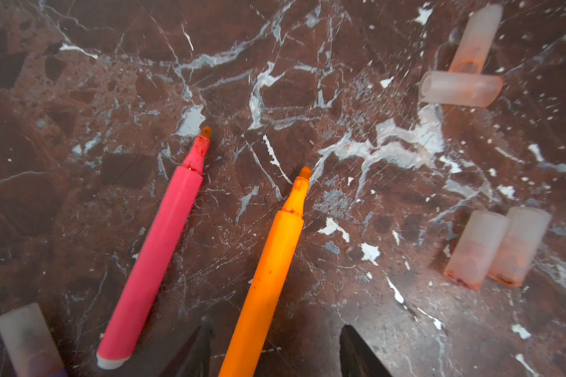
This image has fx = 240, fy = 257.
<question>Which image direction, left or right, takes a centred tool away from the red-pink pen at pixel <154, 257>?</question>
<answer>right</answer>
<question>For someone standing behind the camera and looking the same way, is the red-pink pen at pixel <154, 257> to their right or left?</question>
<answer>left</answer>
